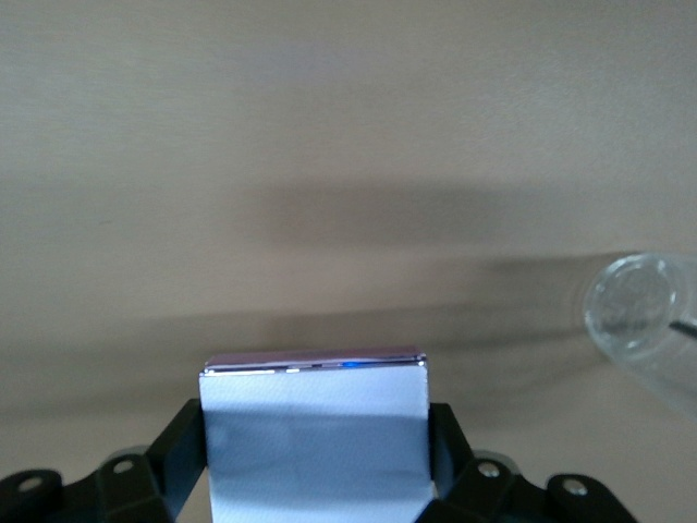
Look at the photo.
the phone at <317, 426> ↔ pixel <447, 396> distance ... 12.0 centimetres.
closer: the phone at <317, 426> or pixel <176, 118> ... The phone at <317, 426>.
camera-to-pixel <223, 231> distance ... 19.7 centimetres.
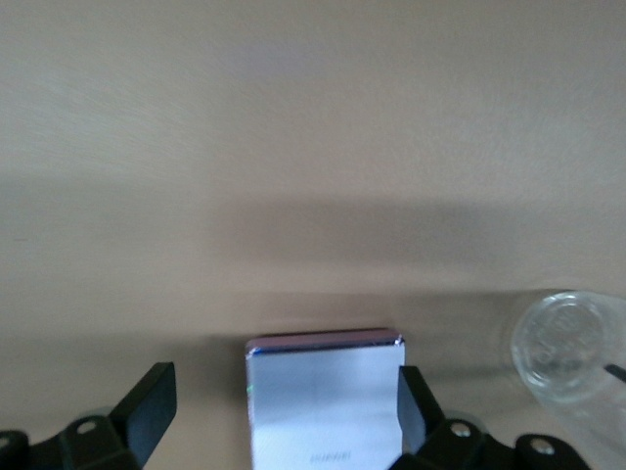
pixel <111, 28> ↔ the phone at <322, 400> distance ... 19.5 centimetres.
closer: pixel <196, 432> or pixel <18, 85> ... Pixel <18, 85>.
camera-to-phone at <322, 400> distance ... 18.6 centimetres.
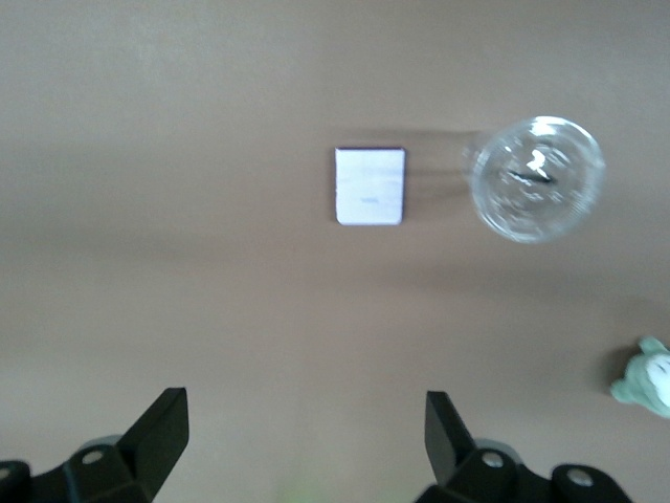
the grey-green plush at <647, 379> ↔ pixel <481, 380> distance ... 19.0 centimetres.
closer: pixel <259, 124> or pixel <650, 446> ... Pixel <259, 124>.
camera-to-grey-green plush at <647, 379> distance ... 47.9 centimetres.
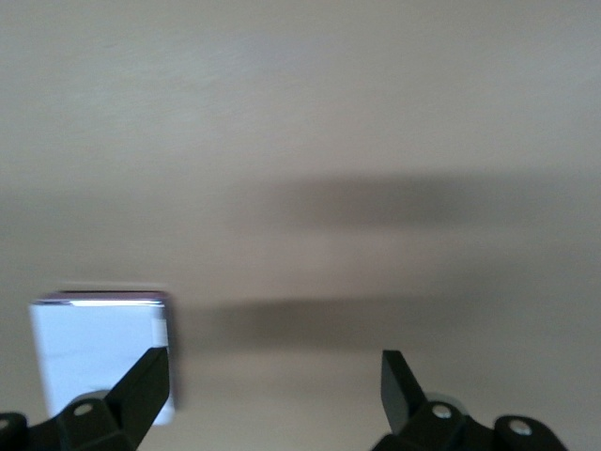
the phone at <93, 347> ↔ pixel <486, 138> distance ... 26.0 centimetres.
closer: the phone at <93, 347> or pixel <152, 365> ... Pixel <152, 365>.
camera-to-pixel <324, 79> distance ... 19.7 centimetres.
